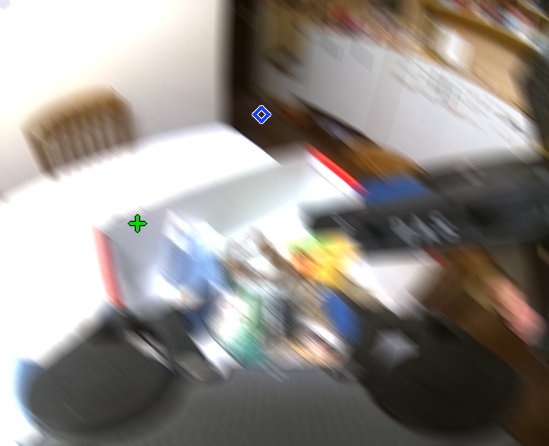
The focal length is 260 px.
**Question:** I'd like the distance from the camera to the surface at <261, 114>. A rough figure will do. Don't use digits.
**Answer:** Eight feet.

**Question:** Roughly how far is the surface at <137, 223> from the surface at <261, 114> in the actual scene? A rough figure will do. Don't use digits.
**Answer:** Eight feet.

